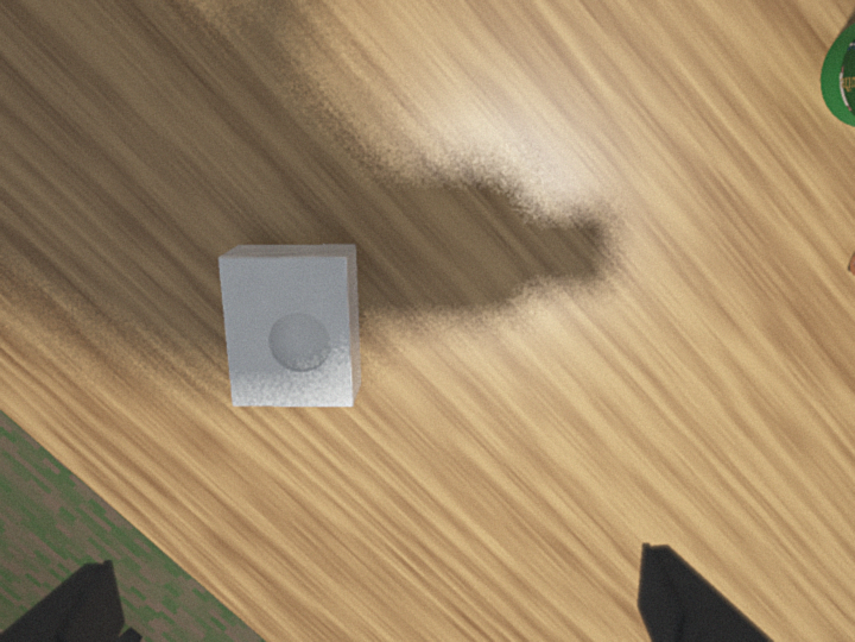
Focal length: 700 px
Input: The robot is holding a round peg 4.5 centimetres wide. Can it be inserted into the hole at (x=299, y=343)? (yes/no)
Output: No
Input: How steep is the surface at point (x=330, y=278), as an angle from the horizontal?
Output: 0°
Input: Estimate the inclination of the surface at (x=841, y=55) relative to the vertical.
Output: 1°
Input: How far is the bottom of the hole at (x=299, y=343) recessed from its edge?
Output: 0.4 centimetres
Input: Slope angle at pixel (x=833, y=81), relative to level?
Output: 90°
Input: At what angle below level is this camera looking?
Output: 73°
